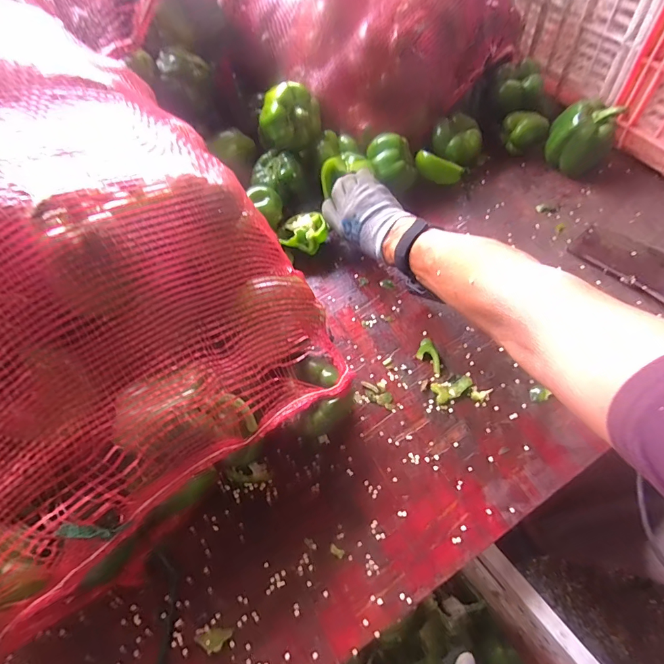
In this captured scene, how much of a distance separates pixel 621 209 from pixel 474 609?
62.4 centimetres

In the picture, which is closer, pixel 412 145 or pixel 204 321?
pixel 204 321

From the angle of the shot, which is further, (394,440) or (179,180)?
(394,440)

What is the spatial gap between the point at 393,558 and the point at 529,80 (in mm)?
700

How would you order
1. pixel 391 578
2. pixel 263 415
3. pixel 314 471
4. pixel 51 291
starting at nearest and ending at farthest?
pixel 51 291
pixel 263 415
pixel 391 578
pixel 314 471

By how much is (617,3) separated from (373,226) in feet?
1.66

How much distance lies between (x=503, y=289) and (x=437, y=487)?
221 mm

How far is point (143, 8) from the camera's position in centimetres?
54.2

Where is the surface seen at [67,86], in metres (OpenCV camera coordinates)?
(-0.225, -0.209, 0.335)

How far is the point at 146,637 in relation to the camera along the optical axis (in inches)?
14.12

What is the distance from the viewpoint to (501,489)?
1.321 feet

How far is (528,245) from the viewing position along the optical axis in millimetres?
568

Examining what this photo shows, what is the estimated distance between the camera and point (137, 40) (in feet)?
1.80

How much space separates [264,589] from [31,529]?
0.20 metres

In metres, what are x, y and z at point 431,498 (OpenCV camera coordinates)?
(0.101, 0.169, 0.402)

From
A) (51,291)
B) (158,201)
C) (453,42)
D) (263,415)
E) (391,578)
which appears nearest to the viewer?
(51,291)

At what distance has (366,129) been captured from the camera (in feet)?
2.04

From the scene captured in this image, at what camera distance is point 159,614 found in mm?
367

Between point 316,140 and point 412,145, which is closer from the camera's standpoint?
point 316,140

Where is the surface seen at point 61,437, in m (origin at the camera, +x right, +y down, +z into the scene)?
(-0.188, 0.073, 0.274)

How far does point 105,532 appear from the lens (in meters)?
0.28

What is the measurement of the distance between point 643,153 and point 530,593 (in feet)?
2.10

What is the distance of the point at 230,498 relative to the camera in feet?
1.35
